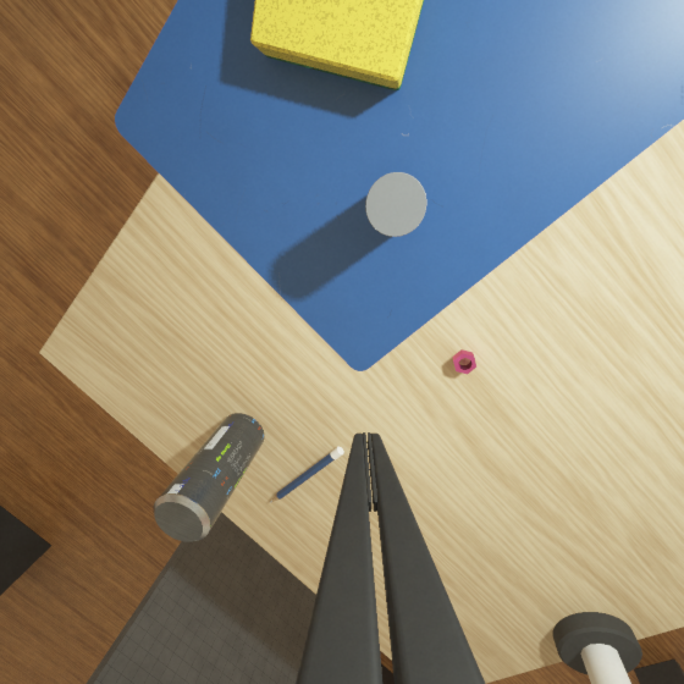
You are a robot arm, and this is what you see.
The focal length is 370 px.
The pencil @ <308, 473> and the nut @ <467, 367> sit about 22.0 cm from each other.
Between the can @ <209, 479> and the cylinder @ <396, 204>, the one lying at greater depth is the can.
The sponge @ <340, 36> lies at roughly 25.5 cm from the camera.
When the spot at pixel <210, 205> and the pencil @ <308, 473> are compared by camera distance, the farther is the pencil @ <308, 473>.
